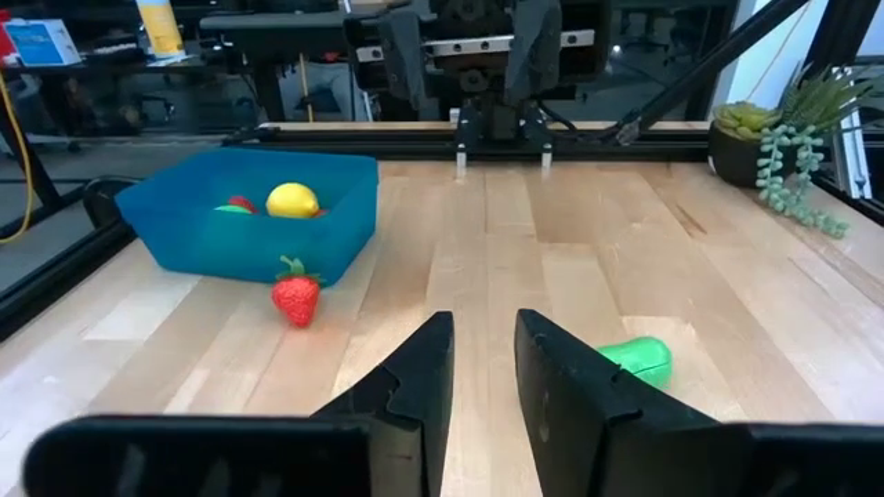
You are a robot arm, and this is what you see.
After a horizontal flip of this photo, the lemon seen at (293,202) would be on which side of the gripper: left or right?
Right.
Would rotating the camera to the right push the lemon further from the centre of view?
Yes.
